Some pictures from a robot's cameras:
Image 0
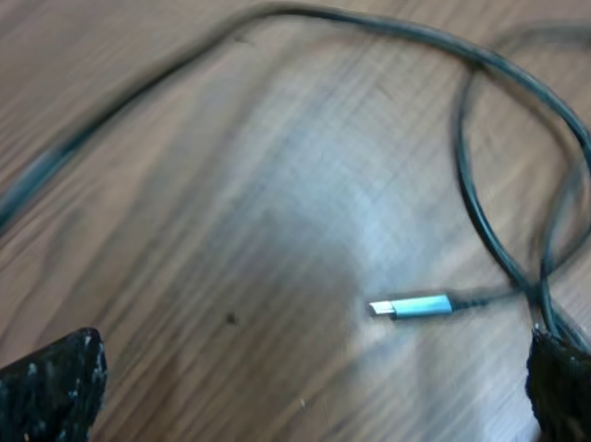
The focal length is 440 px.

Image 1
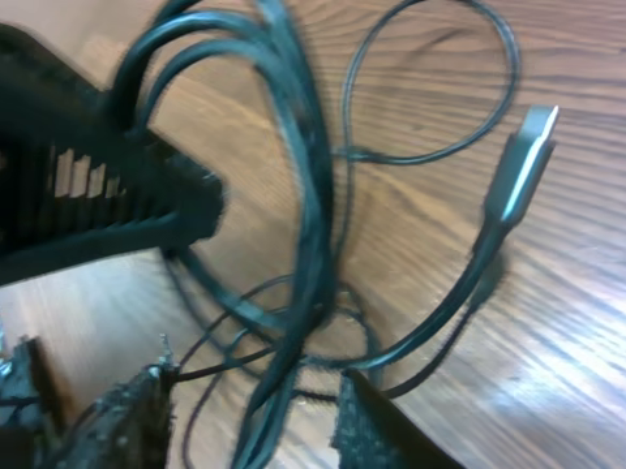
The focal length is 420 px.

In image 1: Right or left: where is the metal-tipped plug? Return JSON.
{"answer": "right"}

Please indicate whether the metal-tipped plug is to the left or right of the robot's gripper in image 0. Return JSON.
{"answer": "right"}

